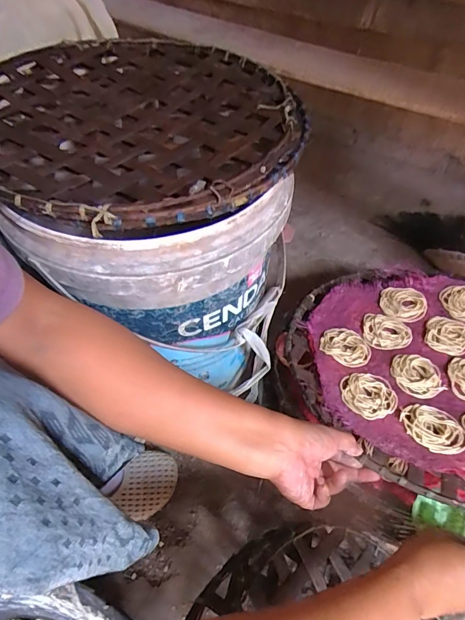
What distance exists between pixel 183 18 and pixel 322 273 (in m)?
0.47

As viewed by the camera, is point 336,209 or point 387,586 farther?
point 336,209

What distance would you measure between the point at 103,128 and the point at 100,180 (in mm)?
97

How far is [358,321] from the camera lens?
0.58m

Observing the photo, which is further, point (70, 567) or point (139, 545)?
point (139, 545)

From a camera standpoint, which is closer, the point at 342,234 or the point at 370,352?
the point at 370,352

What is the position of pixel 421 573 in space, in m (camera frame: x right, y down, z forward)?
(0.163, 0.228, 0.314)

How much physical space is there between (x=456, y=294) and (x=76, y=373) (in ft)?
1.89

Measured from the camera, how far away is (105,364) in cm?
31.4

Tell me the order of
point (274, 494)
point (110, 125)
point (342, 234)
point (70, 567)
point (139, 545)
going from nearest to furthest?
point (70, 567) → point (139, 545) → point (110, 125) → point (274, 494) → point (342, 234)

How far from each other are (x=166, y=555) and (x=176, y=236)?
1.425 feet

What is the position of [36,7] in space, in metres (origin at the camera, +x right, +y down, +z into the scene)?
(-0.268, -0.408, 0.623)

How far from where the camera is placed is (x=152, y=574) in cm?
49.9

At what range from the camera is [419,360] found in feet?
1.74

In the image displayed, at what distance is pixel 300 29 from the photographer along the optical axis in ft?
2.46

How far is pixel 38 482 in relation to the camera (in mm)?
192

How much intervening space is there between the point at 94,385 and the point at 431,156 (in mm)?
1039

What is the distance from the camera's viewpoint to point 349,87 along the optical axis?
1.962ft

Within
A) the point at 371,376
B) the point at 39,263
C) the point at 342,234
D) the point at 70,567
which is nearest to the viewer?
the point at 70,567

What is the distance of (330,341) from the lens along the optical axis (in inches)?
21.54

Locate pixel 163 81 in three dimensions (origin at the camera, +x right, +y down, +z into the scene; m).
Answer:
(-0.077, -0.254, 0.501)

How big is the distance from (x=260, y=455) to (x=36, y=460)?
185 mm

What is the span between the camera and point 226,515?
0.55m
